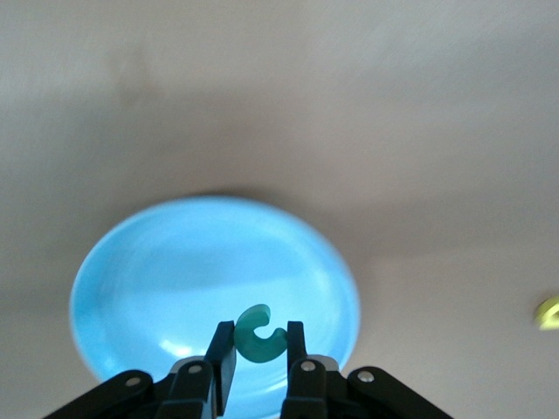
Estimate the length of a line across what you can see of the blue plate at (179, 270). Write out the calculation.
Real size ≈ 18.6 cm
Edges: (71, 296), (350, 275)
Size in pixels = √((350 − 71)² + (296 − 275)²) = 280 px
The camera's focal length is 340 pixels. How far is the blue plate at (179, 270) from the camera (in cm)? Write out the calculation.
Distance from the camera = focal length × real size ÷ size in pixels = 340 × 18.6 ÷ 280 = 22.6 cm
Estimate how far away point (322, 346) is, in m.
0.263
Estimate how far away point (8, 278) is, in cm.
24.5
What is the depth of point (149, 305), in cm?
25.2
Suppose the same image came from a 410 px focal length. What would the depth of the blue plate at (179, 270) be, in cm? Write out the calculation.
Distance from the camera = focal length × real size ÷ size in pixels = 410 × 18.6 ÷ 280 = 27.2 cm
